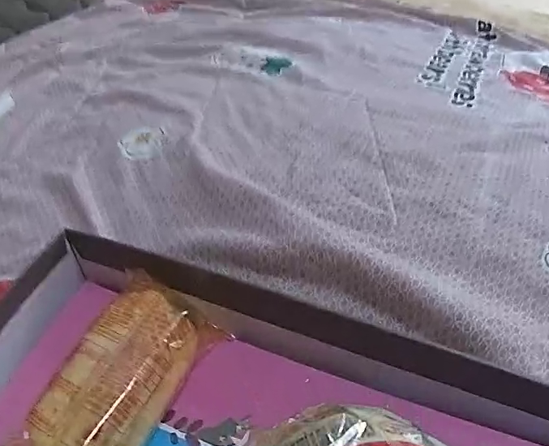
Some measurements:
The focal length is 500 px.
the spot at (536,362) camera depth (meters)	0.182
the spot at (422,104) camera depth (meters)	0.355
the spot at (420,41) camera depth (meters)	0.474
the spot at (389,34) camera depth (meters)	0.483
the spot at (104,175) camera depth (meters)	0.307
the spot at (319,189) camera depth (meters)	0.278
